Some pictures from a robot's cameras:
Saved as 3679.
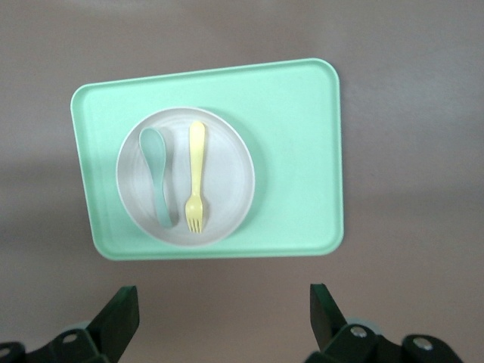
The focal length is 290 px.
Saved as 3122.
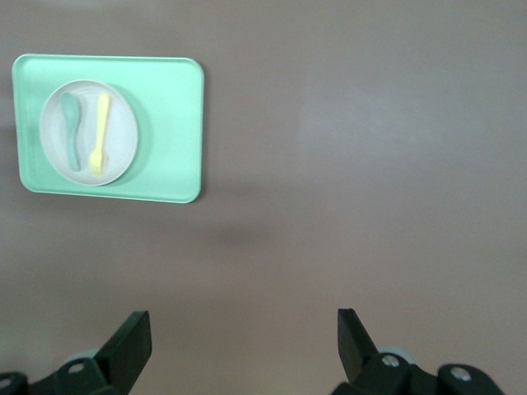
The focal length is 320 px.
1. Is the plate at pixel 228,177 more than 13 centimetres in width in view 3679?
yep
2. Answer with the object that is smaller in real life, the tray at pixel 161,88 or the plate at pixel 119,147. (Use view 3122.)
plate
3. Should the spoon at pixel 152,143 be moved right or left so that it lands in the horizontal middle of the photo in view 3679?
right
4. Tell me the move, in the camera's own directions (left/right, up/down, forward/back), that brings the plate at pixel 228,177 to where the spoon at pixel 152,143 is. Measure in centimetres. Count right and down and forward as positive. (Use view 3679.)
[-10.3, -4.6, -1.4]
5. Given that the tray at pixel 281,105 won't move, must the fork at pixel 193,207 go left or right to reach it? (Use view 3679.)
right
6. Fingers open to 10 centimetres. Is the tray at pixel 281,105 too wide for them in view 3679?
yep
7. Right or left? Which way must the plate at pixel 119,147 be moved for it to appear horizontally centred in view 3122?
right
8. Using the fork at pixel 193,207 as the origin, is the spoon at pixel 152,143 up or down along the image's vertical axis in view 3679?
up
